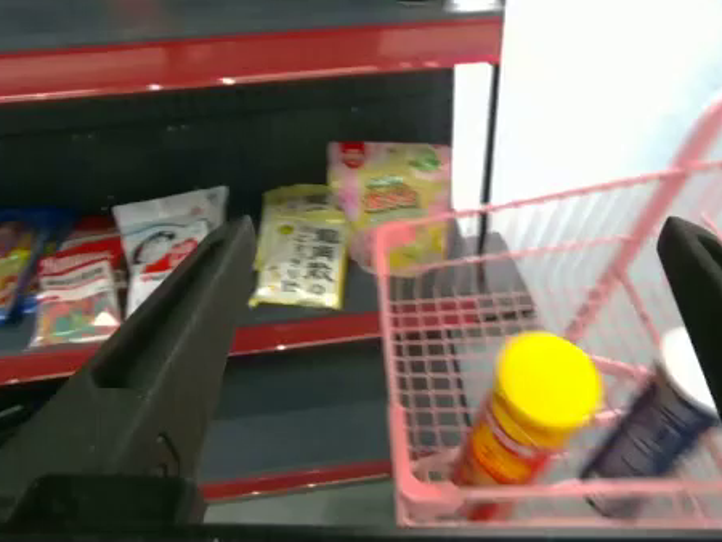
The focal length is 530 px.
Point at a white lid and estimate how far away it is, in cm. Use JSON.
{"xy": [681, 364], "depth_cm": 35.1}
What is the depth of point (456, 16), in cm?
46.2
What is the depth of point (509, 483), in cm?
39.6
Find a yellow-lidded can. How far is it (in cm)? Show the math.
Pixel: (541, 404)
Opposite edges: (485, 401), (570, 434)
Apparent size = √((570 − 485)² + (434 − 401)²) = 91 px
Real size ≈ 5.9 cm
Distance from the camera = focal length × real size / apparent size = 530 × 5.9 / 91 = 34.4 cm
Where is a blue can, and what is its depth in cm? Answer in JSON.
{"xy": [669, 416], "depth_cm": 36.8}
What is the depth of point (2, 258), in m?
0.81
